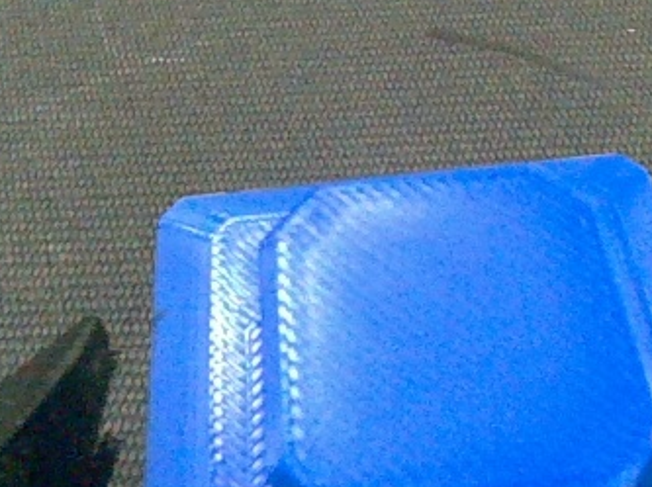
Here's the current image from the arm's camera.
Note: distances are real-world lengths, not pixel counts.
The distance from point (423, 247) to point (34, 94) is 5.2 inches.
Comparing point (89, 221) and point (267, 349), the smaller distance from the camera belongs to point (267, 349).
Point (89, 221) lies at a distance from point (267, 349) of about 3.9 inches.
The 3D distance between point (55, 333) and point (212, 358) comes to 3.2 inches.
